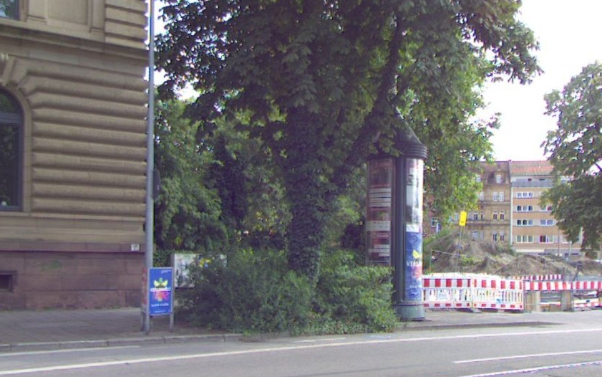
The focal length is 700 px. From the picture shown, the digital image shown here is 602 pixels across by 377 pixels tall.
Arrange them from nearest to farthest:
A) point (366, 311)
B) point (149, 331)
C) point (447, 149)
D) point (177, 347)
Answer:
1. point (177, 347)
2. point (149, 331)
3. point (366, 311)
4. point (447, 149)

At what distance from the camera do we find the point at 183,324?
46.5ft

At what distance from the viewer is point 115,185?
19243 millimetres

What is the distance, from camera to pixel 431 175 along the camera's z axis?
43.8 meters

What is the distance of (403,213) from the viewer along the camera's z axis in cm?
1796

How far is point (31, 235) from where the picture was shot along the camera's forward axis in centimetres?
1769

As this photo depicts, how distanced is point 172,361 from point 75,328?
4264mm

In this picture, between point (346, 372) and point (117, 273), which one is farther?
point (117, 273)

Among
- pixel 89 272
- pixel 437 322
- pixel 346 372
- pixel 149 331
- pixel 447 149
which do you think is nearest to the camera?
pixel 346 372

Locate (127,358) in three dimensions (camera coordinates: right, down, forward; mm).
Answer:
(-2529, 2371, 9944)

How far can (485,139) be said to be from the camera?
1532 inches

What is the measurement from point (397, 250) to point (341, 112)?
361 cm

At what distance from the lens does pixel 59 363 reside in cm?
945

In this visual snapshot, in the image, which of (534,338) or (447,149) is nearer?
(534,338)

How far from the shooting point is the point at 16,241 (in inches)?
688

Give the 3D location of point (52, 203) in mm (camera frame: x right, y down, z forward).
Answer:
(-6564, 369, 18267)

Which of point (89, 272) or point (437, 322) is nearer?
point (437, 322)

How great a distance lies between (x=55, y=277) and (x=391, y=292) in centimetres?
871

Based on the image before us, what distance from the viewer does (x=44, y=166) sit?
18.2 m

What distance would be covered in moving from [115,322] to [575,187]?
59827 millimetres

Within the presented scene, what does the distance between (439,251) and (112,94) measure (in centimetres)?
4139

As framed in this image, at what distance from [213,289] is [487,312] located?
8319 mm

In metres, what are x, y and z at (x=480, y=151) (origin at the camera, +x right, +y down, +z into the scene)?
(9.64, -1.82, 39.08)
